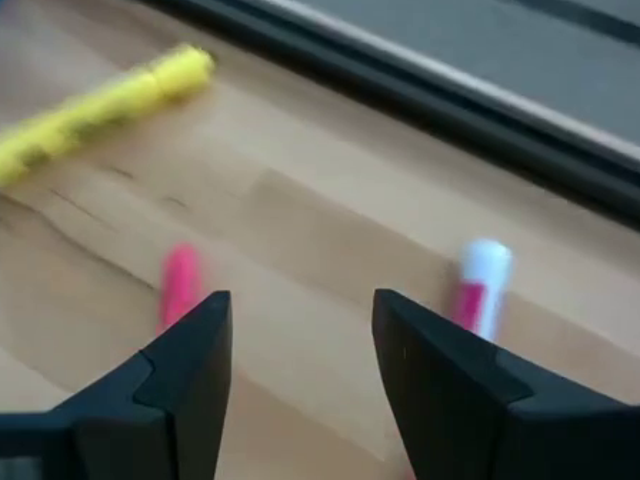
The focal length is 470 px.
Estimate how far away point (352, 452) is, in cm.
17.9
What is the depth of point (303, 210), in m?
0.213
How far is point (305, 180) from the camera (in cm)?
21.8
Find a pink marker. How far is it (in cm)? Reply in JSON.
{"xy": [179, 285], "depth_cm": 19.8}
